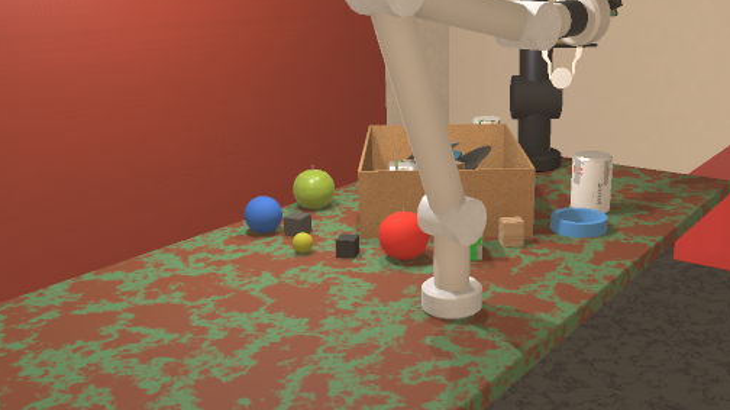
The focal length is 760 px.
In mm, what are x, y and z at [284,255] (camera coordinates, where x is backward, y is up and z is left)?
(-1248, -83, 130)

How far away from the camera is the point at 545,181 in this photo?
64.00 inches

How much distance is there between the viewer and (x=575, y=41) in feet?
3.55

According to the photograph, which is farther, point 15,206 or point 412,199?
point 15,206

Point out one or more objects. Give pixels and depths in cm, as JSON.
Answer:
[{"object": "block", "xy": [512, 231], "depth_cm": 124.2}, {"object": "ball", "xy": [262, 215], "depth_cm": 132.2}, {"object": "can", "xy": [591, 180], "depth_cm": 136.6}]

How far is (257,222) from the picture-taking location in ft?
4.35

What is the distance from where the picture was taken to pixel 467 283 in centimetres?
100.2

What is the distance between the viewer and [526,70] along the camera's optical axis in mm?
1682

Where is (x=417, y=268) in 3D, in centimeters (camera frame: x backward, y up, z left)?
(-117.0, -9.9, -8.3)

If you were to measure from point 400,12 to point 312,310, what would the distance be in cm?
43.0

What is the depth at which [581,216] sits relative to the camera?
4.439ft

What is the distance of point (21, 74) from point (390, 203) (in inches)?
26.76

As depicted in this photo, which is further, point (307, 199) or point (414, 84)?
point (307, 199)

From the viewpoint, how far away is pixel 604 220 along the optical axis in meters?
1.28

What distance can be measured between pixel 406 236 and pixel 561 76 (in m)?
0.47

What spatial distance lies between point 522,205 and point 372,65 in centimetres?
94.0

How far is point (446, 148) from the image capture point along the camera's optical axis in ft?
3.02
